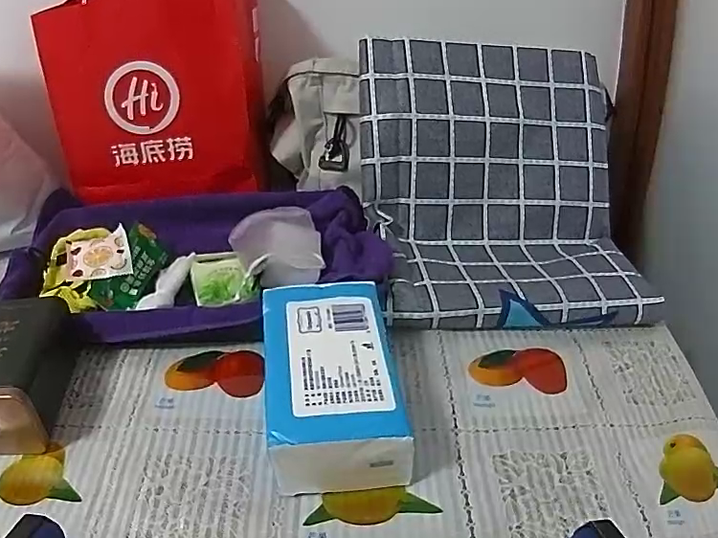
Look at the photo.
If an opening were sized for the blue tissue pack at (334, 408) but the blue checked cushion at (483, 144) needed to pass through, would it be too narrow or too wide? too narrow
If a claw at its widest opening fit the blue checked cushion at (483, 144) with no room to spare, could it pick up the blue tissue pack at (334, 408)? yes
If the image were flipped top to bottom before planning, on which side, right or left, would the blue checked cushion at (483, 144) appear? right
